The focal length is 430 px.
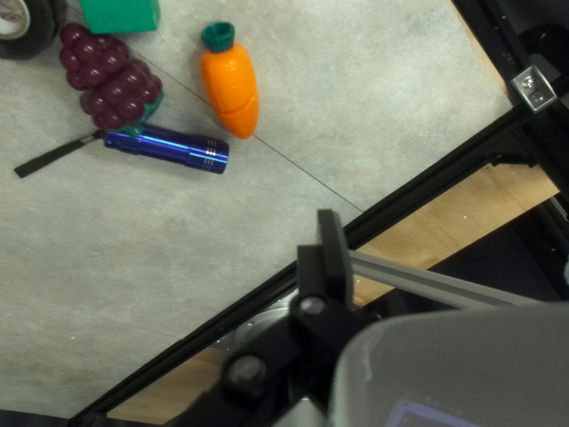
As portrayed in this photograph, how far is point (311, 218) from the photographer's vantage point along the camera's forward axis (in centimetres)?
41.9

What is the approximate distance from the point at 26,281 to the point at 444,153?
16.75 inches

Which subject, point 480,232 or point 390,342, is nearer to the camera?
point 390,342

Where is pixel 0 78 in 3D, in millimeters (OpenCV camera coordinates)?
(-185, -88, 287)

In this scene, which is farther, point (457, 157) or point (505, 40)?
point (457, 157)

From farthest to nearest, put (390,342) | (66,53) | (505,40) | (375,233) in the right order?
(375,233) > (505,40) > (66,53) > (390,342)

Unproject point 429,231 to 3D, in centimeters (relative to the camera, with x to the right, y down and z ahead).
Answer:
(15.9, 2.0, 46.0)

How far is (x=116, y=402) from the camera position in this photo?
2.100 feet

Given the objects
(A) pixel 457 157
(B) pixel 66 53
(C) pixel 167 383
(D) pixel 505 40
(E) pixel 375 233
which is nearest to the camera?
(B) pixel 66 53

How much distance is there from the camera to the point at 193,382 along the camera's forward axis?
658 mm

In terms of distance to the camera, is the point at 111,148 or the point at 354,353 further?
the point at 111,148

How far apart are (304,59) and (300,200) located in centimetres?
13.9

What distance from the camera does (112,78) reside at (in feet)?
0.854

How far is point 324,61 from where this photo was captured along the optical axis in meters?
0.301

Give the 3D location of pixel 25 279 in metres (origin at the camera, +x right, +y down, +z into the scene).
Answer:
(-0.259, 0.066, 0.438)

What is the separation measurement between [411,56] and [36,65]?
25.3cm

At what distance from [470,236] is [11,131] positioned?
0.446m

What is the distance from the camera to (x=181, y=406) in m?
0.725

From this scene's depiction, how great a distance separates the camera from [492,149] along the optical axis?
13.76 inches

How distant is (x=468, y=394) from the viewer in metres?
0.066

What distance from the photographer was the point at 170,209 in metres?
0.388

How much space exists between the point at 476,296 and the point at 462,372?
0.922 feet

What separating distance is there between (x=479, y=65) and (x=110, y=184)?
1.010 feet
